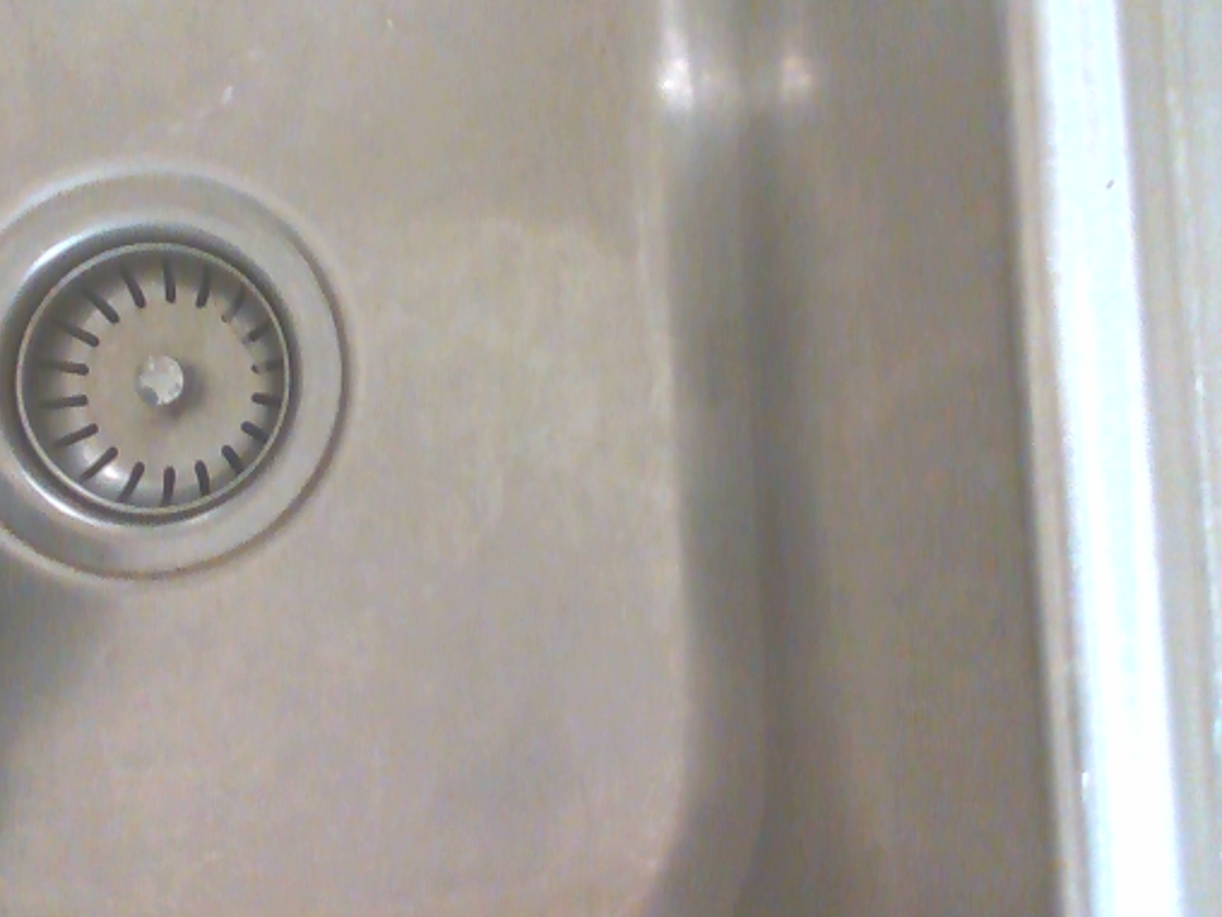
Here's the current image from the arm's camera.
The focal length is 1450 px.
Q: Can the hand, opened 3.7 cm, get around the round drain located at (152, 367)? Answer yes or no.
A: no
